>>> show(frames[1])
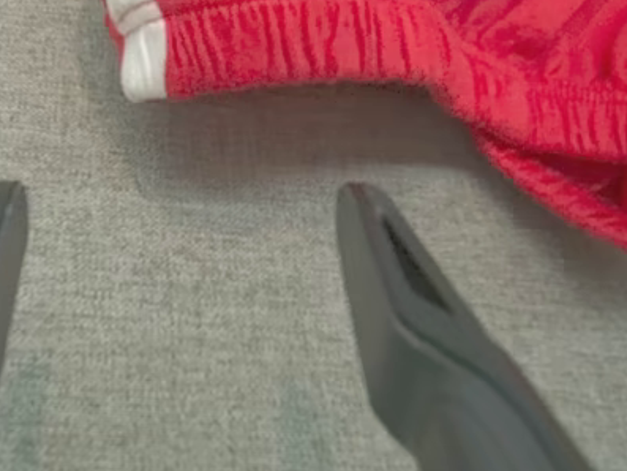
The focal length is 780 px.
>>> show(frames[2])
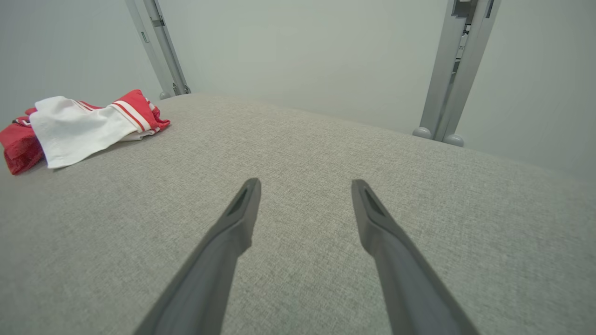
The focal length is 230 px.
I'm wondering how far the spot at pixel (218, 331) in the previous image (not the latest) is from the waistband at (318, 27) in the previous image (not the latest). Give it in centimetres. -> ~5.8 cm
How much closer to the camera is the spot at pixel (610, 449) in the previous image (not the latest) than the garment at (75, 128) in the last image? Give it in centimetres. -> 13.7 cm
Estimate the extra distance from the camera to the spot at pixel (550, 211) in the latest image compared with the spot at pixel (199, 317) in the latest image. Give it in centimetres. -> ~11.3 cm
